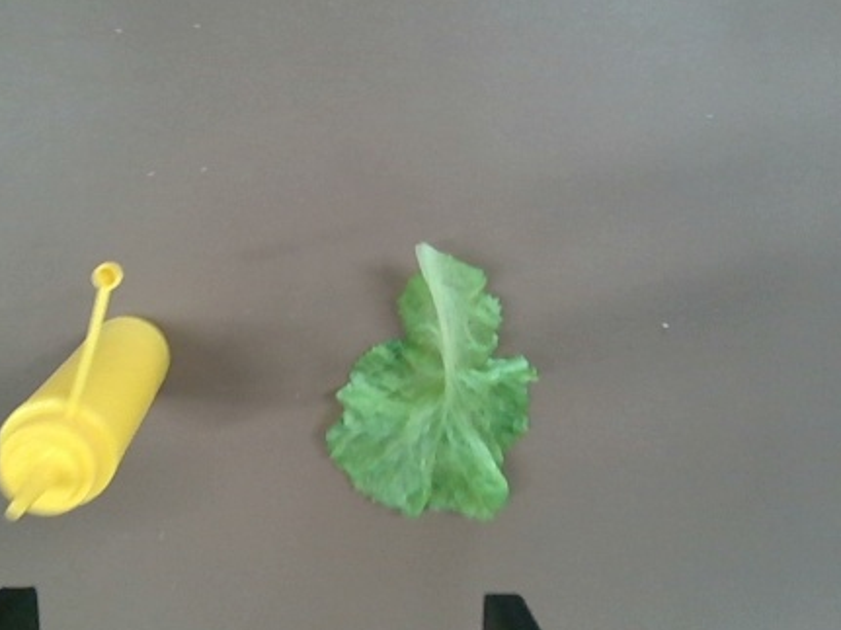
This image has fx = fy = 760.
A hand sweeping in sideways from the right side of the frame would come level with which one first, the ruffled green lettuce leaf at x=434, y=398 or the yellow squeeze bottle at x=80, y=420?
the ruffled green lettuce leaf
If this camera image were flipped horizontally once, which side of the ruffled green lettuce leaf at x=434, y=398 would the yellow squeeze bottle at x=80, y=420 be on: right or left?
right
